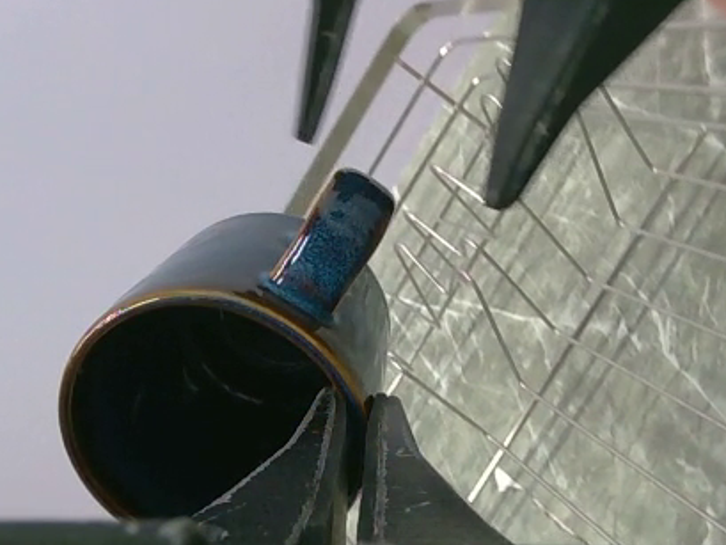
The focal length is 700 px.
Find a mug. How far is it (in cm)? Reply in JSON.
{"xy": [203, 370], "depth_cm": 18.1}
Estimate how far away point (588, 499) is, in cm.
31.5
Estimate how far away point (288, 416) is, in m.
0.187
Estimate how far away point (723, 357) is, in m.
0.293
